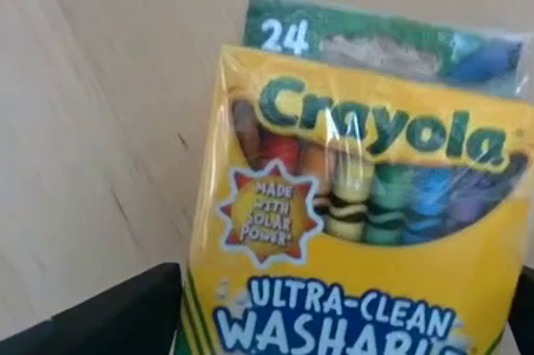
How far above or below the gripper's pointing line is the yellow-green crayon box located at <361, 228> in the wrist camera image?
(A) down by 2 centimeters
(B) up by 2 centimeters
(B)

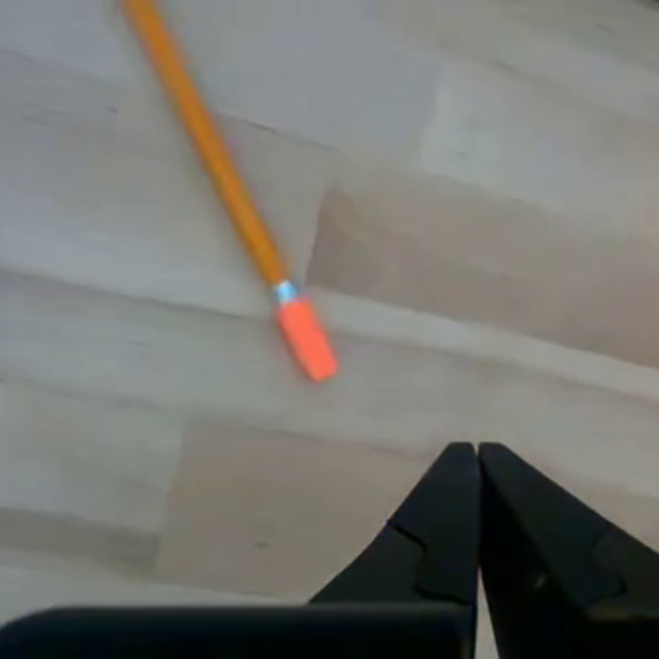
How far above or below the gripper's pointing line is the pencil located at <216, 168> in the wrist camera image?
(A) up by 4 centimeters
(B) down by 4 centimeters
(A)

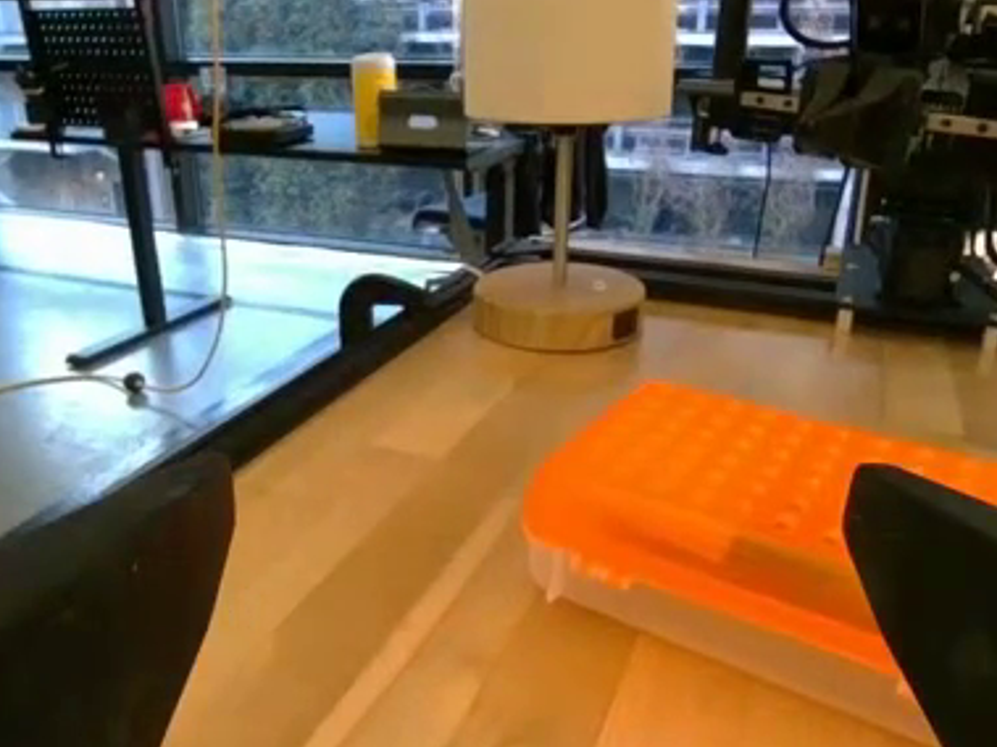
How far above or below the gripper's pointing line is the box located at <806, 543> in the wrist camera image?
(A) down by 12 centimeters
(B) up by 12 centimeters
(A)

